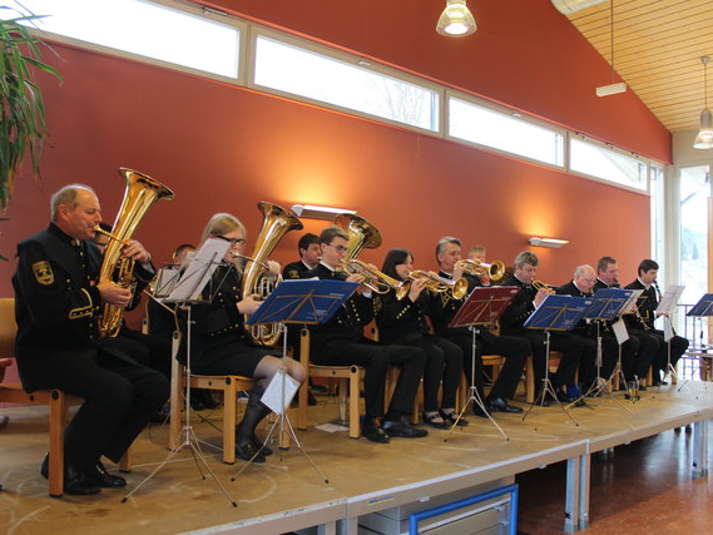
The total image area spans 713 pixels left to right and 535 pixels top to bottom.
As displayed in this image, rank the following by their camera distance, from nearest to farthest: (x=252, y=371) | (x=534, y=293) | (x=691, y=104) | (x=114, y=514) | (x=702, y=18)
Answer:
(x=114, y=514), (x=252, y=371), (x=534, y=293), (x=702, y=18), (x=691, y=104)

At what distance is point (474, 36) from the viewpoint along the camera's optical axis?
8.10 m

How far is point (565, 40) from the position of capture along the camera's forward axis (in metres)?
9.51

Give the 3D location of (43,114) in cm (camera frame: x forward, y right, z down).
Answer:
(390, -196, -95)

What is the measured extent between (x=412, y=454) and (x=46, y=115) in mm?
3708

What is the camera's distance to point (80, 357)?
2796mm

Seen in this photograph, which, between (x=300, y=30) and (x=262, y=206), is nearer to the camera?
(x=262, y=206)

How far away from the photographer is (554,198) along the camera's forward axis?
372 inches

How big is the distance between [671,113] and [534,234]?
462 centimetres

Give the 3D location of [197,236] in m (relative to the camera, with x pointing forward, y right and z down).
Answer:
(5.61, -1.43, -0.28)

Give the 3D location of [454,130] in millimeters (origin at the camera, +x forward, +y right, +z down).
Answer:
(7939, 1240, -1733)

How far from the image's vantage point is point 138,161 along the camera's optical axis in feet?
17.2

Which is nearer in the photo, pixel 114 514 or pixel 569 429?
pixel 114 514

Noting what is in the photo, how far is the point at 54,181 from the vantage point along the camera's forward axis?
189 inches

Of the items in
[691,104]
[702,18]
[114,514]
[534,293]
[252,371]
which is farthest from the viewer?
[691,104]

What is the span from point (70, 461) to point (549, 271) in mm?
7852

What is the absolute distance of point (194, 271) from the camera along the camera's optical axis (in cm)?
274

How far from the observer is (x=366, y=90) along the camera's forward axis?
695cm

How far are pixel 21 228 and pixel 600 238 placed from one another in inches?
345

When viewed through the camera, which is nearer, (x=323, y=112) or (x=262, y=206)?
(x=262, y=206)

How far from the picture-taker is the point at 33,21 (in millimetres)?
4634

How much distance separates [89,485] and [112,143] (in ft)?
10.4

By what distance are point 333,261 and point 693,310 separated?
429 cm
